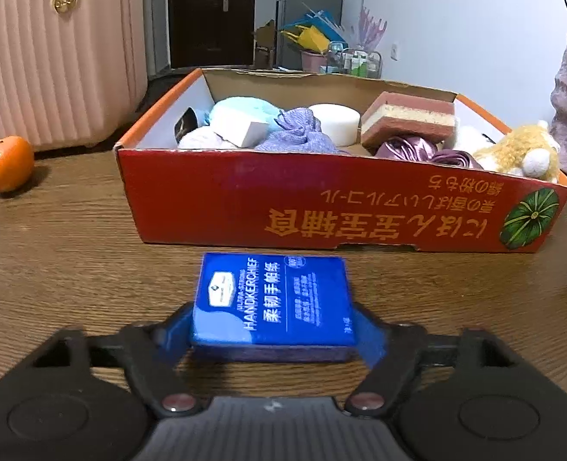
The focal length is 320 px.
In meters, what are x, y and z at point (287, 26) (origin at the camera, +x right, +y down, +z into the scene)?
(0.043, -1.640, 2.224)

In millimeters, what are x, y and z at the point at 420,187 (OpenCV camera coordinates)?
(81, -25, 177)

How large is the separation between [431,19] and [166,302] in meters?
1.51

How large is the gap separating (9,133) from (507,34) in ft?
3.96

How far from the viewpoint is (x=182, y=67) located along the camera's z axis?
4.05m

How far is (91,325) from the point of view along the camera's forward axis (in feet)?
0.50

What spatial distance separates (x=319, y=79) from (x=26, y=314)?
0.36 m

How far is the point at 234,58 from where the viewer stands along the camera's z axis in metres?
4.08

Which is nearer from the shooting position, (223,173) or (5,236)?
(223,173)

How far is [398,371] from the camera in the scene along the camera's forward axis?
0.238 feet

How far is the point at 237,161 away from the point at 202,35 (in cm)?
461.6

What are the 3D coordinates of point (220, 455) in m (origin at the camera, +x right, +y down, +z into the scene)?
(-0.010, 0.038, 0.044)

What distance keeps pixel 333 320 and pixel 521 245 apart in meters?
0.19

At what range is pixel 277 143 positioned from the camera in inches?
9.40

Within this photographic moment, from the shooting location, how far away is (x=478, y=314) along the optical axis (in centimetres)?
17.3

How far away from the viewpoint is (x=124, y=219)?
0.23 metres

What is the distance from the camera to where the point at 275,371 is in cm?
14.5

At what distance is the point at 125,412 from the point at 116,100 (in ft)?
1.10

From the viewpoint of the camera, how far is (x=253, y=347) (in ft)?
0.41

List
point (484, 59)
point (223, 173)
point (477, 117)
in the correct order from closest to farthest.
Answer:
point (223, 173), point (477, 117), point (484, 59)

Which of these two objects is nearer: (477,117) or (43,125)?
(43,125)

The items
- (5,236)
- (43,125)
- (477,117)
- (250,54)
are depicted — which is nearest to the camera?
(5,236)
